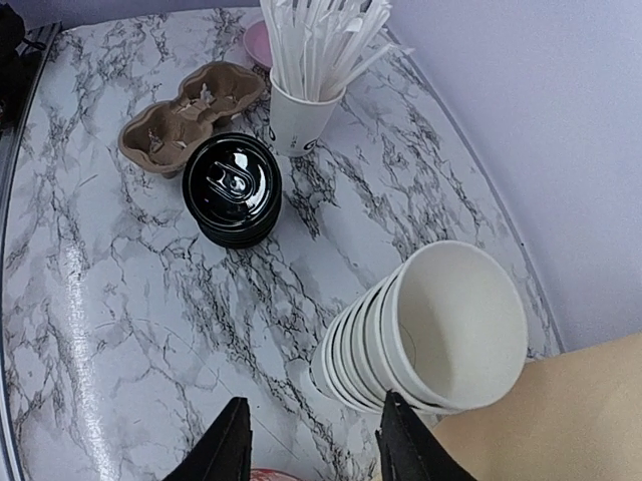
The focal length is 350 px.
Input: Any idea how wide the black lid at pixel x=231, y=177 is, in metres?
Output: 0.090 m
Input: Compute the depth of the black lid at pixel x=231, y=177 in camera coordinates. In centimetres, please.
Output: 30.7 cm
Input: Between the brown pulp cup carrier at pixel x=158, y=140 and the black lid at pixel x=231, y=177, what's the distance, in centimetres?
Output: 17.8 cm
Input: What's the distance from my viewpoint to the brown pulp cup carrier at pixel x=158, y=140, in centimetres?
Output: 41.0 cm
